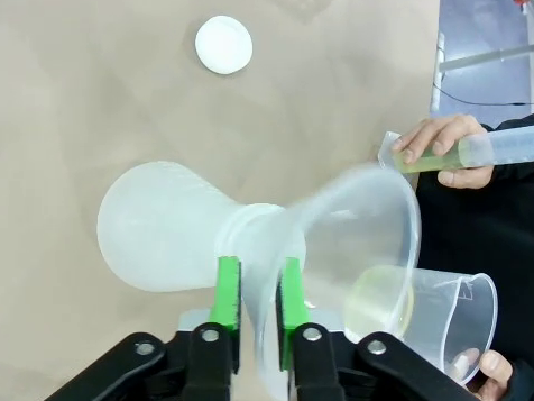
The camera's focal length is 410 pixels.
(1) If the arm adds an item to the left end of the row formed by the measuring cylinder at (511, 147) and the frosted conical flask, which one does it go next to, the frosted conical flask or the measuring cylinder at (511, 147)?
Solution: the frosted conical flask
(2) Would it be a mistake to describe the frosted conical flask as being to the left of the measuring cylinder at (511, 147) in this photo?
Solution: no
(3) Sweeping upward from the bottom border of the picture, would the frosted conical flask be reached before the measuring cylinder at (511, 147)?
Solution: yes
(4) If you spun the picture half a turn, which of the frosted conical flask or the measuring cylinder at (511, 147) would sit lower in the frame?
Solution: the measuring cylinder
